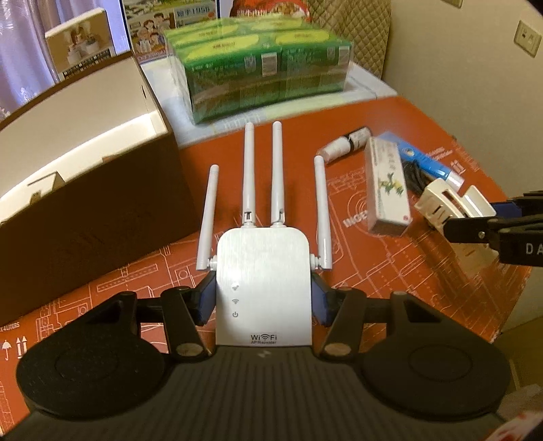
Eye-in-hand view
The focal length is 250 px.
(1) Which has the larger depth value, point <341, 184> or point <403, 271>? Use a full sentence.
Solution: In terms of distance to the camera, between point <341, 184> and point <403, 271> the larger belongs to point <341, 184>.
(2) What's the range from the camera to point <266, 79> (inches)? Use a full sentence.
Solution: The estimated depth of point <266, 79> from the camera is 12.4 in.
(3) Is point <311, 110> less than 7 in from the camera?
Solution: Nope
(4) Point <347, 92> closer than 30 in to the lens?
Solution: Yep
